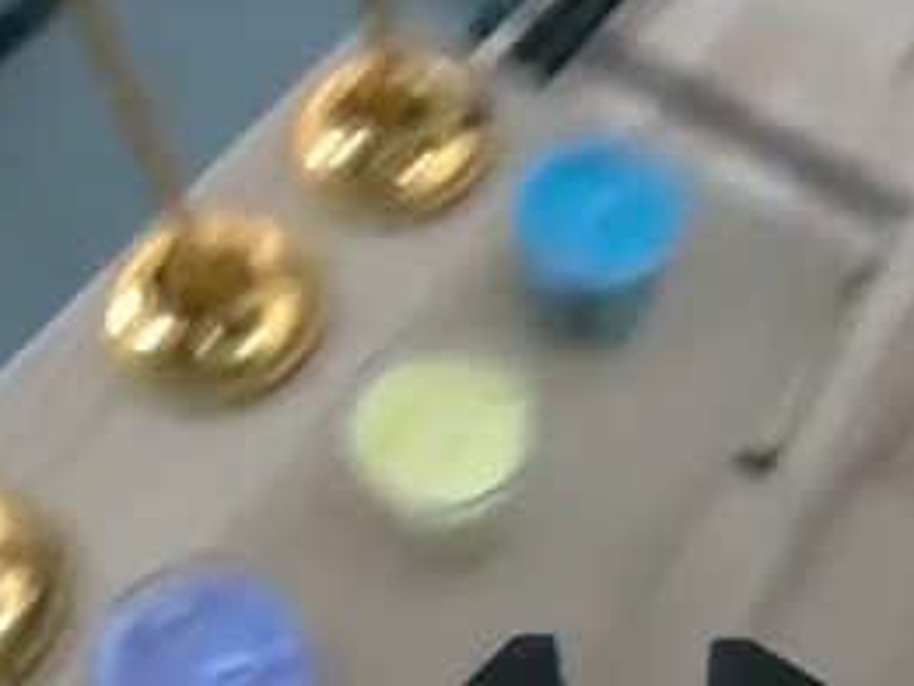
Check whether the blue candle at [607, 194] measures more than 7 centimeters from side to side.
no
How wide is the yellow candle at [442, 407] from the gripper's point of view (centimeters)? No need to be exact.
About 5 centimeters, judging by the image.
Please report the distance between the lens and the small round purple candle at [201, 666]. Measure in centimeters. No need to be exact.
The camera is 27 centimeters from the small round purple candle at [201, 666].
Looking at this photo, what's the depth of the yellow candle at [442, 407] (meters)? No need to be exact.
I'd estimate 0.30 meters.
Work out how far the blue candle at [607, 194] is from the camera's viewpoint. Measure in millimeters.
Approximately 332 millimeters.
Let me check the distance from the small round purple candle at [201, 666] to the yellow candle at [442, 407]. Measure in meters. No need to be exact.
0.09 meters
